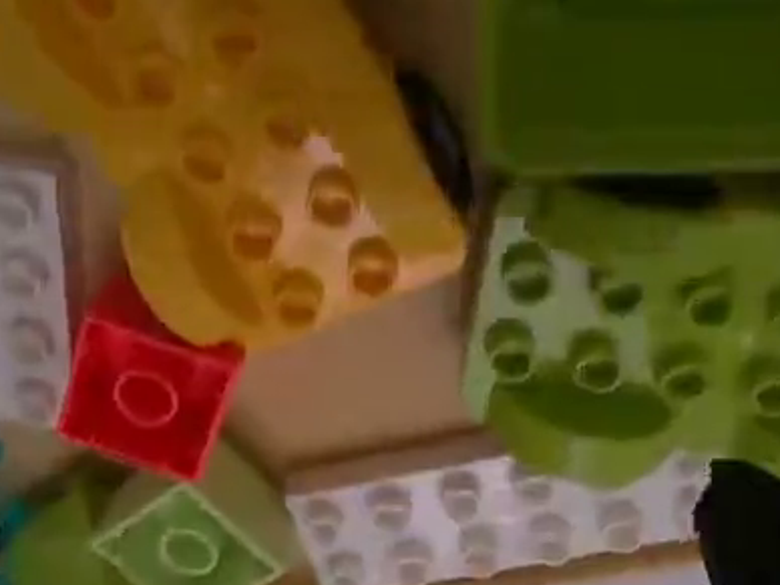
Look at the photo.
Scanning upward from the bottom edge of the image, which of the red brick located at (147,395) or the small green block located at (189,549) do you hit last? the red brick
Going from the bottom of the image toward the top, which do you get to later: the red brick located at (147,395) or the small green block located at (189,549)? the red brick
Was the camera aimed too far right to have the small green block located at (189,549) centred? yes
